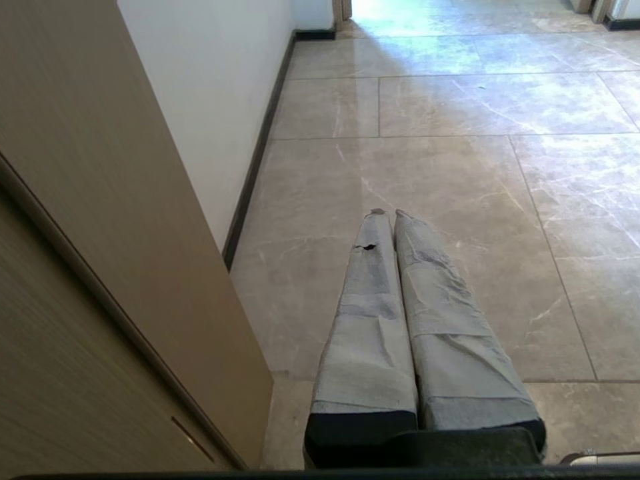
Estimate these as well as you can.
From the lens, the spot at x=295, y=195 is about 121.1 centimeters away.
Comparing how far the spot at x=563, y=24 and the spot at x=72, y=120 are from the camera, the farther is the spot at x=563, y=24.
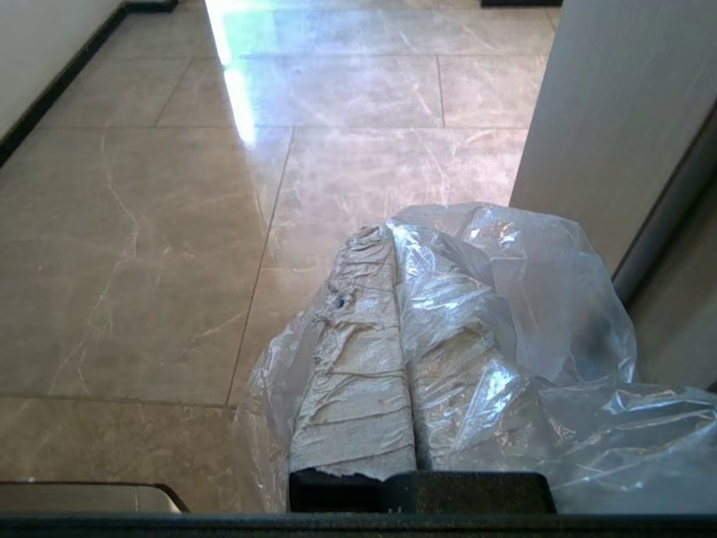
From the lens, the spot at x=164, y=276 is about 99.8 centimeters away.
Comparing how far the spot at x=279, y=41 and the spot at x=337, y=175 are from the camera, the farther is the spot at x=279, y=41.
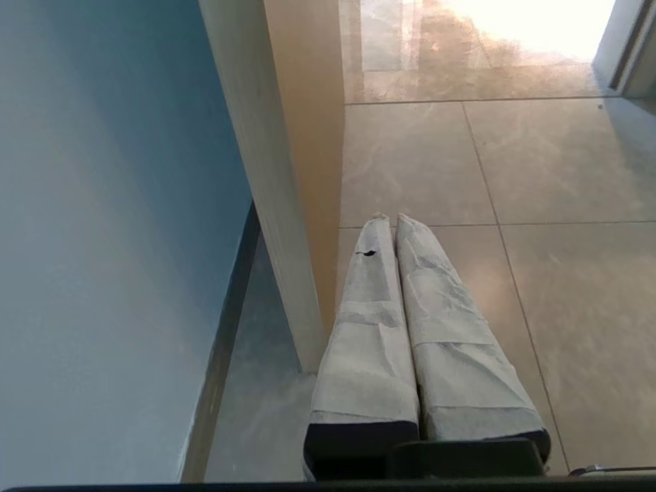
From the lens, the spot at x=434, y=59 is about 173.7 centimeters away.
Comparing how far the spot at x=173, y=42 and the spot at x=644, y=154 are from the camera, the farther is the spot at x=644, y=154.
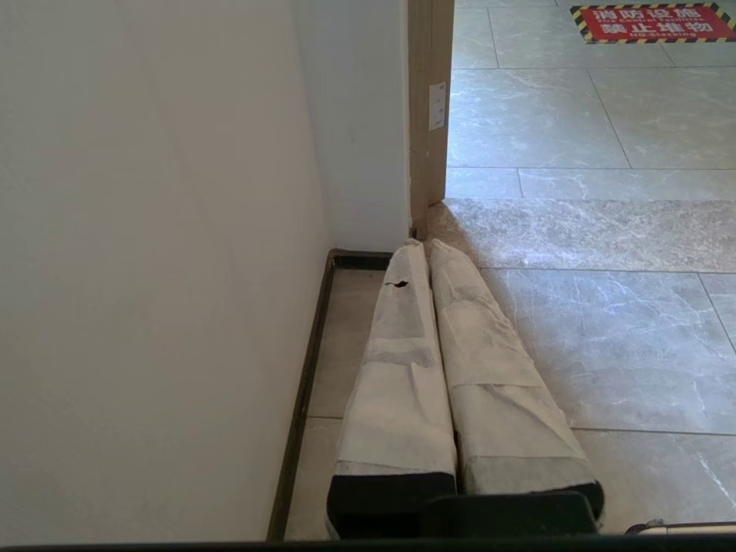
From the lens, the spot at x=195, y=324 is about 46.2 centimeters away.
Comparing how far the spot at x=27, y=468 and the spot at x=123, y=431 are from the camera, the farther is the spot at x=123, y=431.
